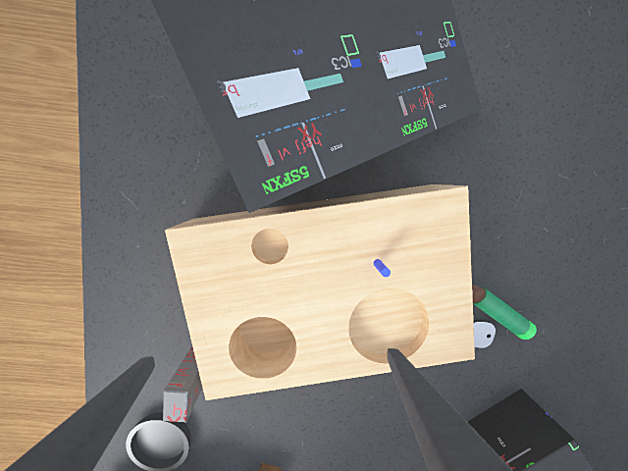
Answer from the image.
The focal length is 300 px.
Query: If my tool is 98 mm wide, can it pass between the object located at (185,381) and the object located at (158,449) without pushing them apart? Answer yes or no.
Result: no
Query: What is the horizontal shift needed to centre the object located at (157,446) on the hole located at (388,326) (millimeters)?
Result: 224
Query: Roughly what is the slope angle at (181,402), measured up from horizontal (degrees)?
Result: 2
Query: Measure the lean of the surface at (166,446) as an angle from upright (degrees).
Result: 90
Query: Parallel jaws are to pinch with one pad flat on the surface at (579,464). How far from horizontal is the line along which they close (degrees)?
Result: 90
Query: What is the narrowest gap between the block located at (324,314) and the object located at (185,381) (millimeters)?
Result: 9
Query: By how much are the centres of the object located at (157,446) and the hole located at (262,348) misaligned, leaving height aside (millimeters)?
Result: 152
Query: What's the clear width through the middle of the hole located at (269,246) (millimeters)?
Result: 23
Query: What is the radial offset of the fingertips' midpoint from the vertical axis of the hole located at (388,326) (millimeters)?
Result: 80
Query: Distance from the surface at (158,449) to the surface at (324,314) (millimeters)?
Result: 213
